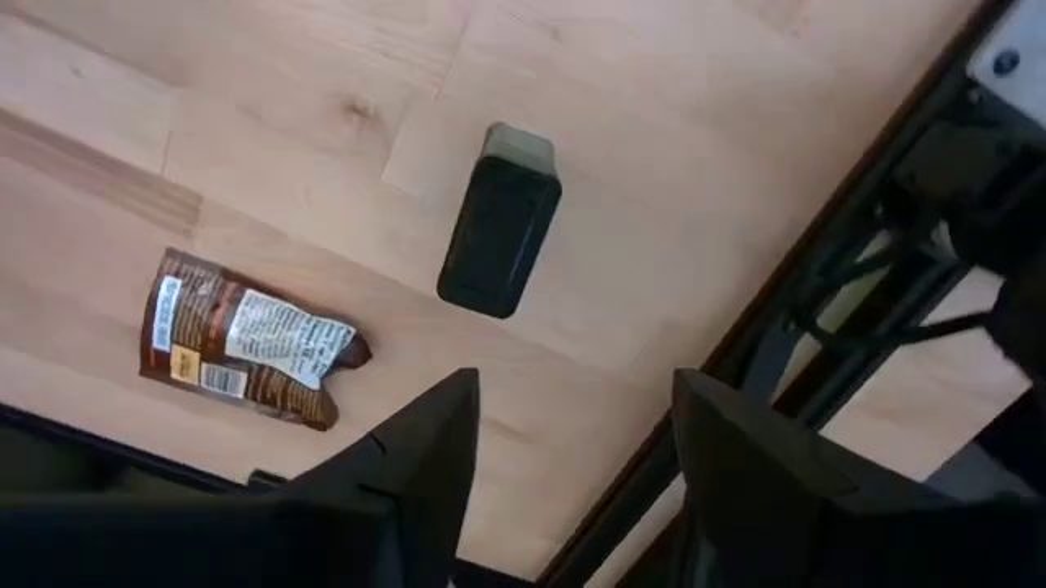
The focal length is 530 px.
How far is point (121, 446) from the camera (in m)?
0.336
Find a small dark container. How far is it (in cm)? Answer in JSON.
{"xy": [499, 221], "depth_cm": 18.5}
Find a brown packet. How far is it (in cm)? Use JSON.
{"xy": [247, 350], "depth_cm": 28.4}
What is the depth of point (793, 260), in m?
0.269
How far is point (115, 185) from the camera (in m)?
0.261
